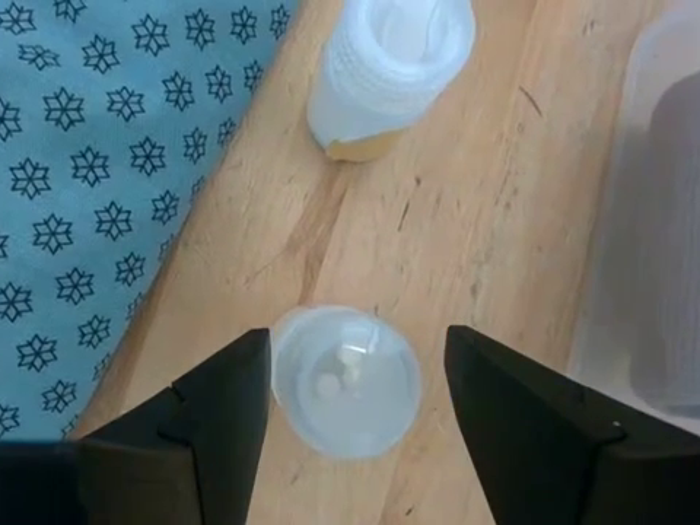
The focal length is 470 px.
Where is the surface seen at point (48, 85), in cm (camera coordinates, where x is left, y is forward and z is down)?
(7.6, 11.3, -4.5)

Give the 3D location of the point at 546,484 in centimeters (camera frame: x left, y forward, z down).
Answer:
(-2.8, 7.0, 3.2)

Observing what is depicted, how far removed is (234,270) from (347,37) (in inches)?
3.30

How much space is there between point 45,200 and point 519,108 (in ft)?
0.55

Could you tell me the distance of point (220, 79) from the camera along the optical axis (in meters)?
0.14

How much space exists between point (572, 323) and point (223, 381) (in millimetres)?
151

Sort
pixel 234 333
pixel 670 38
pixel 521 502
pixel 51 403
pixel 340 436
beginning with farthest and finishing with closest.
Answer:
1. pixel 670 38
2. pixel 234 333
3. pixel 51 403
4. pixel 340 436
5. pixel 521 502

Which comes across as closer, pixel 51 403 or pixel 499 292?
pixel 51 403

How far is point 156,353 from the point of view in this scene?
0.501 feet

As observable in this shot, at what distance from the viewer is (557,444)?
0.07 meters

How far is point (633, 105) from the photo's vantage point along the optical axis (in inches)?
7.72

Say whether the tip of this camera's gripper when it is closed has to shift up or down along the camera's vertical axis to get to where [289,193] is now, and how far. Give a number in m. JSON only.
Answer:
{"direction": "up", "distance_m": 0.044}

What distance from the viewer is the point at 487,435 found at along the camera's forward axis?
0.09 metres

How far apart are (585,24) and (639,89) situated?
0.111 ft

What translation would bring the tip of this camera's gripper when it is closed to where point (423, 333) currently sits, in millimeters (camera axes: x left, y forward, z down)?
(-25, 63, 6)

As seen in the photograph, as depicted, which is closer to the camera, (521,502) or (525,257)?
(521,502)

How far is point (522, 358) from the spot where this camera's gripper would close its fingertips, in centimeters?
3.7

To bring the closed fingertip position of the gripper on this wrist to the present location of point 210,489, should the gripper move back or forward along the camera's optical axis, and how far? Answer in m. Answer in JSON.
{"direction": "back", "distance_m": 0.047}

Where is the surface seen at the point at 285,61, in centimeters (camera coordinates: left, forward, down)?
(2.4, 16.9, -7.3)

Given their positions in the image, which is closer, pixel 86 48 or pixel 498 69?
pixel 86 48

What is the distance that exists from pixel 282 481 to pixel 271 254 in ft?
0.26

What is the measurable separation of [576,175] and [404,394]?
5.07 inches

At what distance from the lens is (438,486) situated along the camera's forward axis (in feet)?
0.56

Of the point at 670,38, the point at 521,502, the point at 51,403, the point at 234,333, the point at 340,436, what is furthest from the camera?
the point at 670,38

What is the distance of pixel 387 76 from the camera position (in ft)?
0.37

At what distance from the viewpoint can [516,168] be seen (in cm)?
18.5

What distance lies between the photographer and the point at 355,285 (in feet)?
0.55
